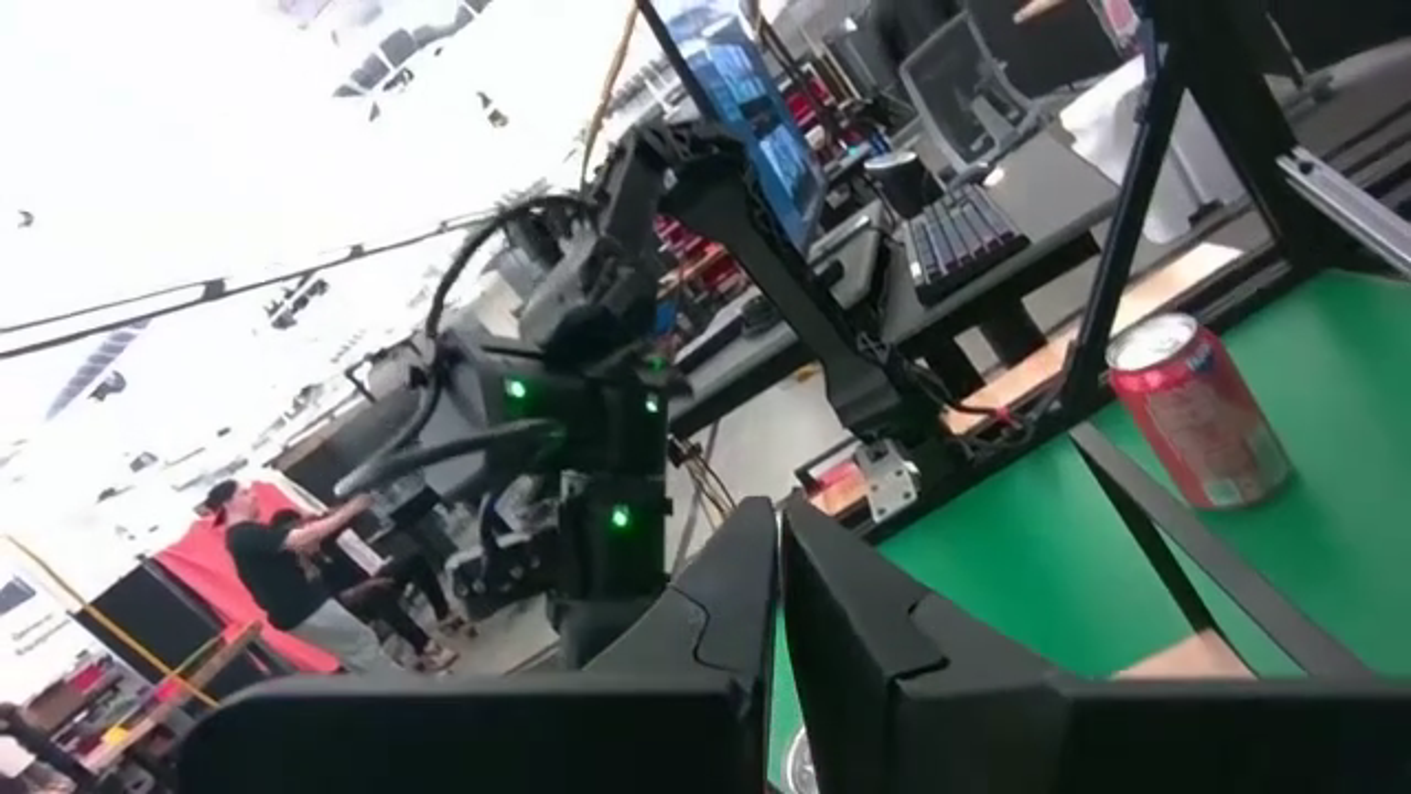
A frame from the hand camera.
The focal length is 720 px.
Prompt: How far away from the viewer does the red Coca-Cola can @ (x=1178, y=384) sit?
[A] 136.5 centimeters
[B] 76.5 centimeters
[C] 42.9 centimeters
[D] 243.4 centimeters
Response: [C] 42.9 centimeters

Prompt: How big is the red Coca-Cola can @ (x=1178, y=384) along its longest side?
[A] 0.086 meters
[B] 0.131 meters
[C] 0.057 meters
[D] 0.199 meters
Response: [B] 0.131 meters

